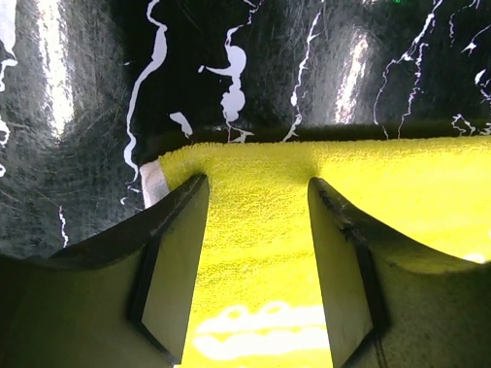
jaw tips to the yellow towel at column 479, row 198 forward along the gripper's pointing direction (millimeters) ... 16
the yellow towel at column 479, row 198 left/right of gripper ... right
